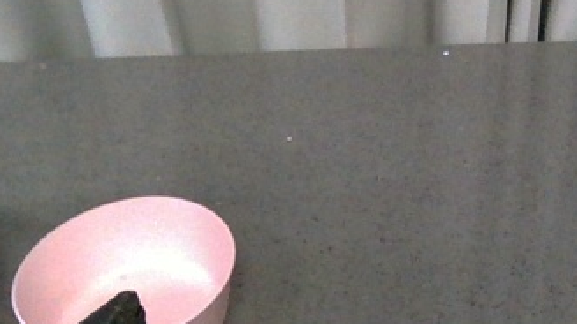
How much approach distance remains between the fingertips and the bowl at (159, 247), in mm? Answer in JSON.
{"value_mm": 274}
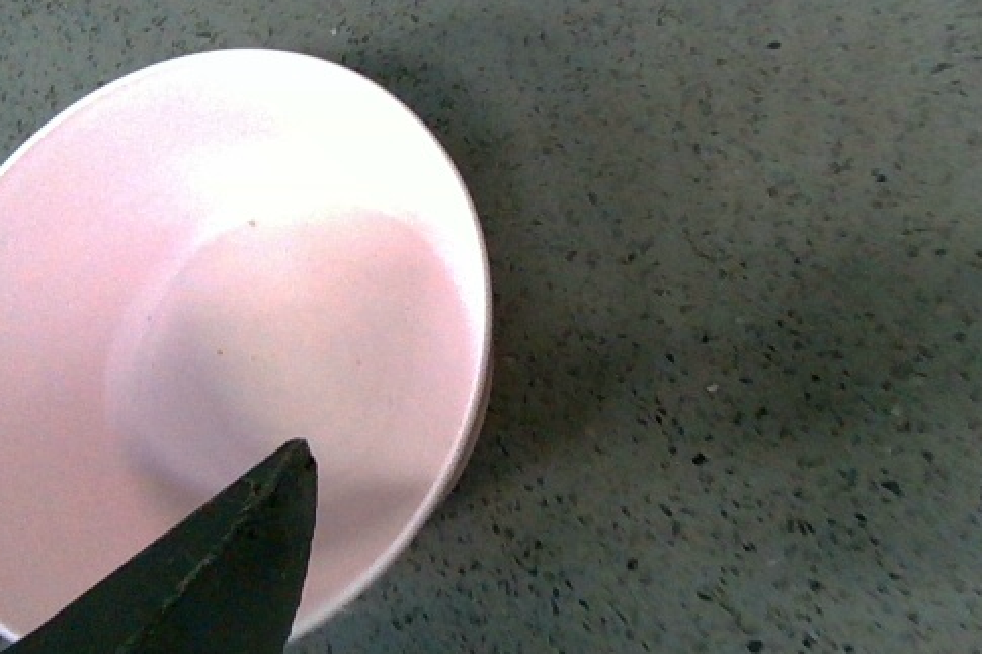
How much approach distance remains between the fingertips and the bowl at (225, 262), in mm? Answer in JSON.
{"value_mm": 97}
